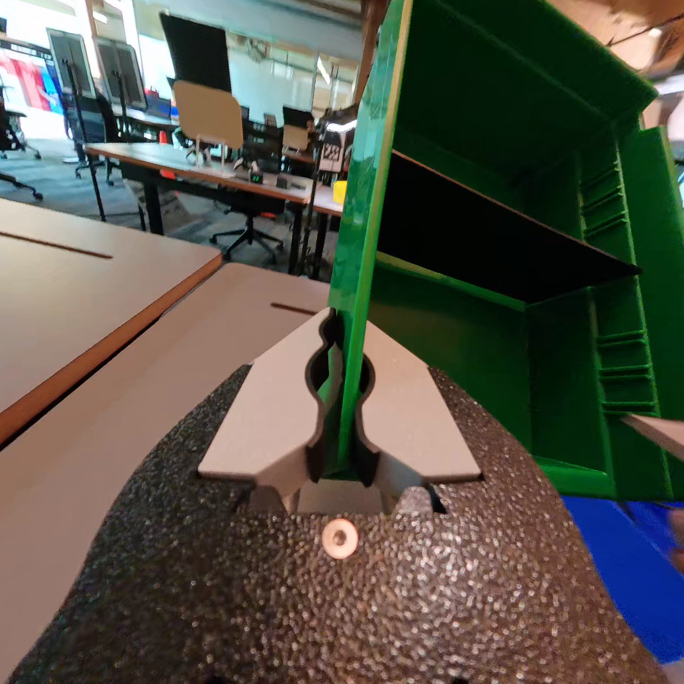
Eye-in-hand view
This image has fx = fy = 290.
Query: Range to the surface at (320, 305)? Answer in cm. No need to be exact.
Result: about 65 cm
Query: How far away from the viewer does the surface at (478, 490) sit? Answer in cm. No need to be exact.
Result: about 6 cm
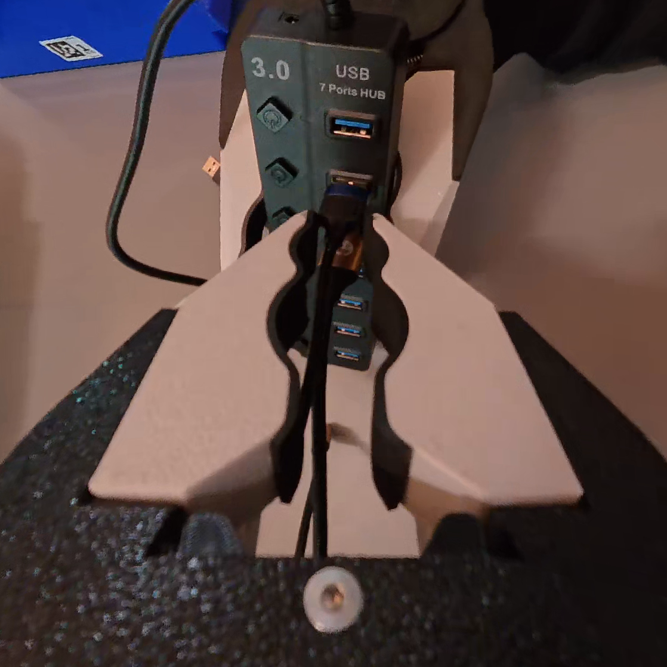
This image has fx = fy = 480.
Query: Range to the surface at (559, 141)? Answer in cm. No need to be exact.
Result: about 28 cm
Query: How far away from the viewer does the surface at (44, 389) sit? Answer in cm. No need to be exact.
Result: about 39 cm
